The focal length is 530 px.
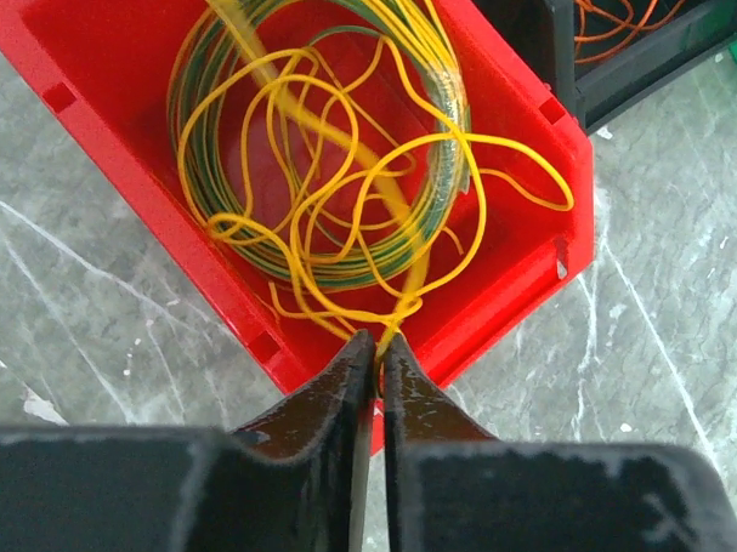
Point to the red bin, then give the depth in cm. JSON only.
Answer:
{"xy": [106, 119], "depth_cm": 15.2}

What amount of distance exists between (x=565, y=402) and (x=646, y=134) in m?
0.14

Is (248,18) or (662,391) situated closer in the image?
(248,18)

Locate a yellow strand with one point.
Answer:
[409,295]

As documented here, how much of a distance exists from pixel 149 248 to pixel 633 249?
0.22 meters

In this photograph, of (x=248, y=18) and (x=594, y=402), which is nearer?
(x=248, y=18)

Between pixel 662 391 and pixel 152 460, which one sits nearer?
pixel 152 460

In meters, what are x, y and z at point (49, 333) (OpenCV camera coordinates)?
(-0.129, 0.023, 0.219)

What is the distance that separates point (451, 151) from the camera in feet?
0.55

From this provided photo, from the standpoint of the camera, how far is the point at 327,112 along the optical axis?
0.20 meters

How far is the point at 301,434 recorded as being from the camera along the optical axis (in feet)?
0.26

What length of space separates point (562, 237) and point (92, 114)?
156 mm

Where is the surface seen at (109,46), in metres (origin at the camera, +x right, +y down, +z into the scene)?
(-0.084, -0.075, 0.175)

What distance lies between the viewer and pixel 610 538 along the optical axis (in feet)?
0.10

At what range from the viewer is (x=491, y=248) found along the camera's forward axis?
0.735ft

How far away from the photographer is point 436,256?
22.7cm

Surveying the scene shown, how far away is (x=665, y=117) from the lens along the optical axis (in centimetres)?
24.8

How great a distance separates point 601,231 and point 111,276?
218 millimetres

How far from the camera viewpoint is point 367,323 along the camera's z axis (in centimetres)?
19.9
